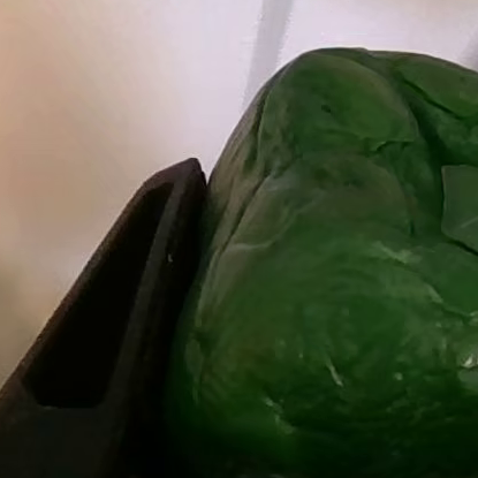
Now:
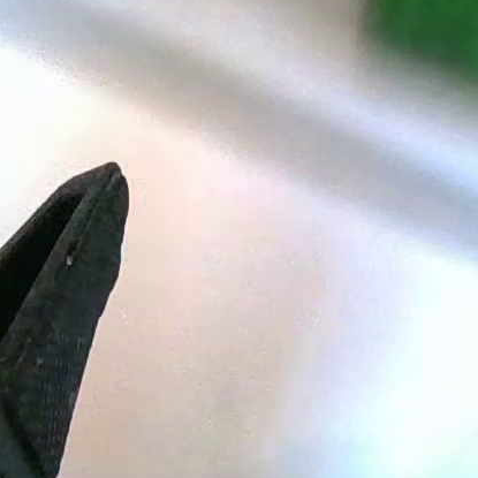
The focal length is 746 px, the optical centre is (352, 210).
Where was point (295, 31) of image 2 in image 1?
out of view
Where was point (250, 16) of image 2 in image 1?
out of view
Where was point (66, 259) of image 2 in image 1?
on the gripper
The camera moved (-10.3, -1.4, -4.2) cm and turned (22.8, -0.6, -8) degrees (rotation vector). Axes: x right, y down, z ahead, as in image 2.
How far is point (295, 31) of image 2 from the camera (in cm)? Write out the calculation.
Same point in image 1: out of view, so can't triangulate
Depth by eye ~ 23.8 cm
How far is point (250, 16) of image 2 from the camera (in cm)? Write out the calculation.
Same point in image 1: out of view, so can't triangulate
Depth by eye ~ 23.8 cm
